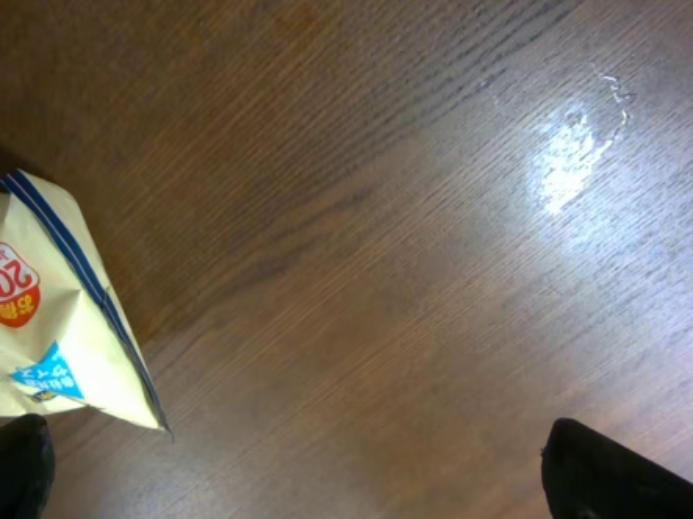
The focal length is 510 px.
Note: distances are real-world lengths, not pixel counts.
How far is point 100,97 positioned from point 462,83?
5.95 inches

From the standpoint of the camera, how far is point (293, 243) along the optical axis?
0.241m

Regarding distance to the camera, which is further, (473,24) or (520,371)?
(520,371)

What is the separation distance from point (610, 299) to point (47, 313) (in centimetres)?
28.0

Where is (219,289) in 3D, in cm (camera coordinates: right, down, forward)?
(-6.2, 1.5, 24.4)

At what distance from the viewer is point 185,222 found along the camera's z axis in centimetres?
22.6

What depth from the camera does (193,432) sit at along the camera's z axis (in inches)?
11.06

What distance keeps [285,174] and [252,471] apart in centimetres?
18.6

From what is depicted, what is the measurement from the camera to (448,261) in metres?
0.261

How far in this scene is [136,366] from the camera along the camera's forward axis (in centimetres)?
21.5

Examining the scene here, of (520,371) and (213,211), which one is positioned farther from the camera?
(520,371)

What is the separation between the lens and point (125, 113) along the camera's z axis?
20.0 cm

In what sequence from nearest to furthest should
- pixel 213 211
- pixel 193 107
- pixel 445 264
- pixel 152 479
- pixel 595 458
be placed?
pixel 595 458, pixel 193 107, pixel 213 211, pixel 445 264, pixel 152 479

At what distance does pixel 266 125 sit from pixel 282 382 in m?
0.139

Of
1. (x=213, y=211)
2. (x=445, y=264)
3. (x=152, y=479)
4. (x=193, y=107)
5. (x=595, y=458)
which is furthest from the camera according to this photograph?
(x=152, y=479)

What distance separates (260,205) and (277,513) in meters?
0.210

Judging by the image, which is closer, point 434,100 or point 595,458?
point 595,458

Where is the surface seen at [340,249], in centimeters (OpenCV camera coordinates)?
(-0.4, -0.5, 24.7)

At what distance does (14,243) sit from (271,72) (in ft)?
0.397

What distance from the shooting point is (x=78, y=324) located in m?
0.189

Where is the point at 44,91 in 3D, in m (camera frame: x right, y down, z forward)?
(-0.120, -0.067, 0.190)

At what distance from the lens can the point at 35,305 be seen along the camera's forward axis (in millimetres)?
186

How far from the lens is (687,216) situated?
276mm
